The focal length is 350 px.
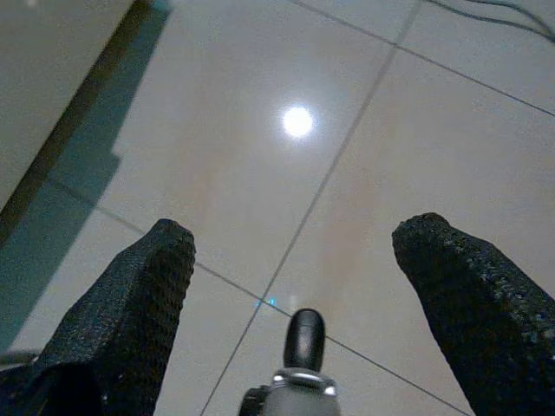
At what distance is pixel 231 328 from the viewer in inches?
24.62

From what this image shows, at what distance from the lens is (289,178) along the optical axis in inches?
26.53

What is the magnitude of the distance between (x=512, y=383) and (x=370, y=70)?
2.393 feet

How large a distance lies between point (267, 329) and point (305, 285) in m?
0.10

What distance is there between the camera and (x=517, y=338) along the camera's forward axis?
2.41 inches

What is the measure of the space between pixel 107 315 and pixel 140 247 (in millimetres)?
22

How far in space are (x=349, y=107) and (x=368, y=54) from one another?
0.12 m

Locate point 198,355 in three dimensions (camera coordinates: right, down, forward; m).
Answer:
(-0.139, 0.269, 0.619)

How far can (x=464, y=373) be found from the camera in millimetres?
74

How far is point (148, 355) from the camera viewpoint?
2.75 inches

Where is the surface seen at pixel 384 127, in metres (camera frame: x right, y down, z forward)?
(0.212, -0.150, 0.686)

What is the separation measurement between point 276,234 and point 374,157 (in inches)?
9.45

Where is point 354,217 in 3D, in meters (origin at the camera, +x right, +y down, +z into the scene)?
(0.144, 0.024, 0.651)

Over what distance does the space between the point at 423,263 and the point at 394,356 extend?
0.59 metres

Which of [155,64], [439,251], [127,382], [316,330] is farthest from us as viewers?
[155,64]

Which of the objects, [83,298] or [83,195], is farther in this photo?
[83,195]

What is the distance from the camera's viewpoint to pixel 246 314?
630mm

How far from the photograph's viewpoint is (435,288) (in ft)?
0.28

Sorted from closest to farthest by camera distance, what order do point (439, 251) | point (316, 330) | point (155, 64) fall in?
point (439, 251) → point (316, 330) → point (155, 64)

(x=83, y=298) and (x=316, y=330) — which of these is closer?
(x=83, y=298)

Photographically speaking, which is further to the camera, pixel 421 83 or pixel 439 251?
pixel 421 83

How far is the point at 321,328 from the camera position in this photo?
612 mm

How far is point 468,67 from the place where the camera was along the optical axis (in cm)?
70.4
